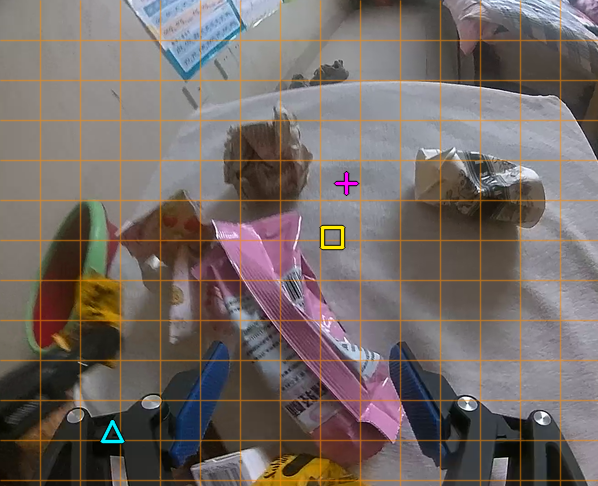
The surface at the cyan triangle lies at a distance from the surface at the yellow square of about 182 millimetres.
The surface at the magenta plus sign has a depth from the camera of 229 millimetres.
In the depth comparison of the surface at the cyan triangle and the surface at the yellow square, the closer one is the surface at the cyan triangle.
